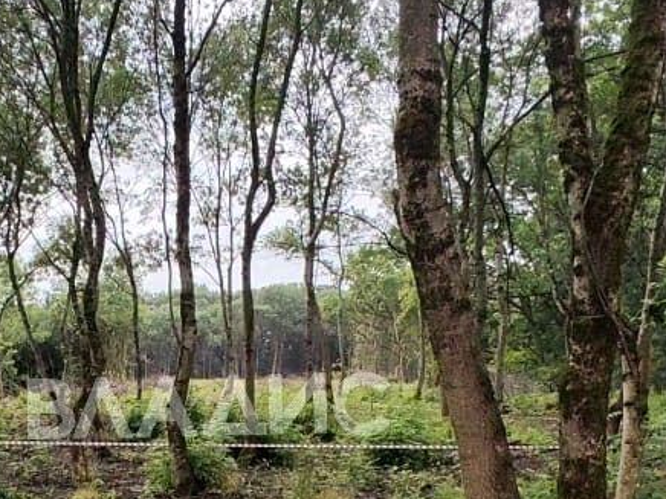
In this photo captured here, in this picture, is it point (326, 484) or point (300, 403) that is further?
point (300, 403)

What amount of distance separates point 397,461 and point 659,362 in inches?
685

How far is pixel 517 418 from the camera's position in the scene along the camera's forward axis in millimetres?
19027

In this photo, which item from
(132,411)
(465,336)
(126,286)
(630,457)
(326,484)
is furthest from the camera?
(126,286)

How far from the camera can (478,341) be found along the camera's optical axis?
354 cm

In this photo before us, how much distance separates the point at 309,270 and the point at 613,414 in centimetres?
1080

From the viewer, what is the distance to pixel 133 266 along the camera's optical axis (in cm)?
2006

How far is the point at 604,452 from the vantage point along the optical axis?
349cm

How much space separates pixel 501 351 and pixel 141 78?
10.4 meters

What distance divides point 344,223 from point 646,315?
14.8 meters

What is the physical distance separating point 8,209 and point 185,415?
413 inches

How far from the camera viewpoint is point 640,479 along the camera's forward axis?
675 centimetres

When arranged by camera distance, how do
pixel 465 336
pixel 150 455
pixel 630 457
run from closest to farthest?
pixel 465 336
pixel 630 457
pixel 150 455

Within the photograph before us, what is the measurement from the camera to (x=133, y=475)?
1001cm

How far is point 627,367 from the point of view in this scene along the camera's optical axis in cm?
596

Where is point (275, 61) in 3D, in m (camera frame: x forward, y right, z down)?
(15.05, -1.51, -4.24)

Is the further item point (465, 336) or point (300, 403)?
point (300, 403)

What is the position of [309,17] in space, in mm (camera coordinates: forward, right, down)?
(13880, -708, -4779)

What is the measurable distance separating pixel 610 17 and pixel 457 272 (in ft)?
42.3

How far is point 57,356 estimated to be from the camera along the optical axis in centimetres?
3309

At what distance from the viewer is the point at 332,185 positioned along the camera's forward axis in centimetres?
1740

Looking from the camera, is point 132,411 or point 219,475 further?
point 132,411

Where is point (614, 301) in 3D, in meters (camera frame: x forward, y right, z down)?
(3.52, 1.15, 0.22)
